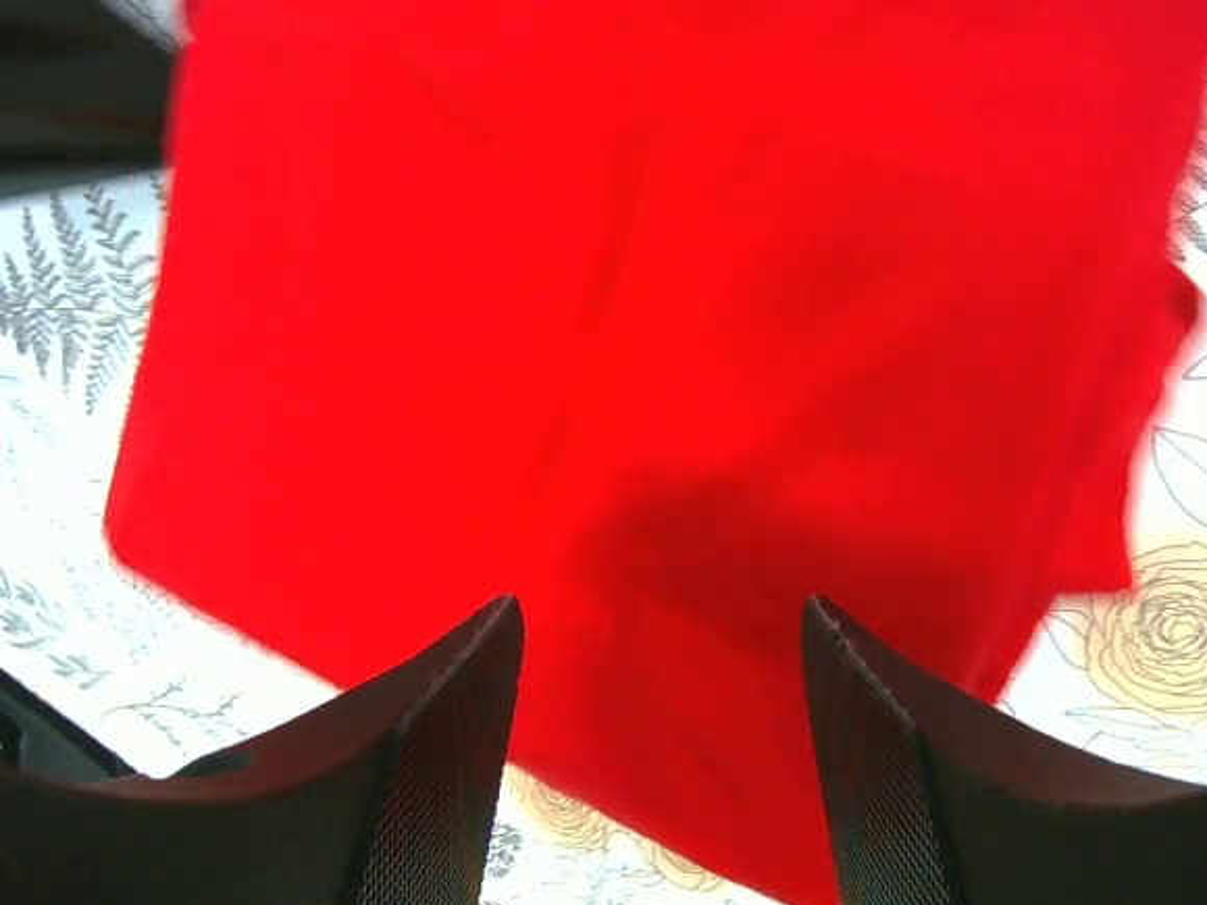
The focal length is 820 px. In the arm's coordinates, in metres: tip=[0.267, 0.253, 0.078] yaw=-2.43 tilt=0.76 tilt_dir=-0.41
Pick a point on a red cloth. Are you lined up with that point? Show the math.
Red cloth: at (662, 321)
Spot straight below the gripper: (738, 554)
Gap right in the image ≈ -0.018 m
Gap up in the image ≈ 0.053 m
Image right, in the arm's axes = (cos(yaw), sin(yaw)) = (cos(-2.43), sin(-2.43)) = (-0.757, -0.653)
Image up, in the arm's axes = (-sin(yaw), cos(yaw)) = (0.653, -0.757)
Move = gap right × image right + gap up × image up = -0.018 × (-0.757, -0.653) + 0.053 × (0.653, -0.757) = (0.048, -0.028) m
Target = tip + move = (0.267, 0.253) + (0.048, -0.028) = (0.315, 0.225) m
Distance to move = √(0.048² + (-0.028)²) = 0.056 m
Lined up (within 0.02 m)? 0.056 ≥ 0.02, so no
